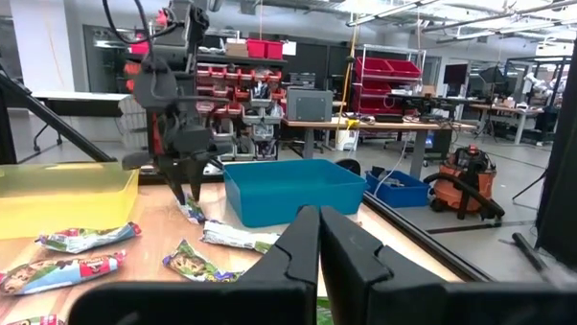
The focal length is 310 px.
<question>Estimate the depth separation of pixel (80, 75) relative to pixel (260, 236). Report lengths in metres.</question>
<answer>3.84 m.</answer>
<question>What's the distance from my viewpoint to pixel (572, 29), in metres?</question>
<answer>4.82 m.</answer>
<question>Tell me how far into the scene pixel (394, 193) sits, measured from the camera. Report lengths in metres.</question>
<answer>2.53 m.</answer>
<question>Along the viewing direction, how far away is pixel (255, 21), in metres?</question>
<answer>4.64 m.</answer>
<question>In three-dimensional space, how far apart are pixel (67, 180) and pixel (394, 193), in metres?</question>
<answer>2.33 m.</answer>
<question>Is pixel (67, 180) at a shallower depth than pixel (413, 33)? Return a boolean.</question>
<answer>True</answer>
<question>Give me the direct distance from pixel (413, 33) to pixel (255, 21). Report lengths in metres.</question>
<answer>2.53 m.</answer>
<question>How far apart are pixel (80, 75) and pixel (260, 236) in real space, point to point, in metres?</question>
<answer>4.98 m.</answer>
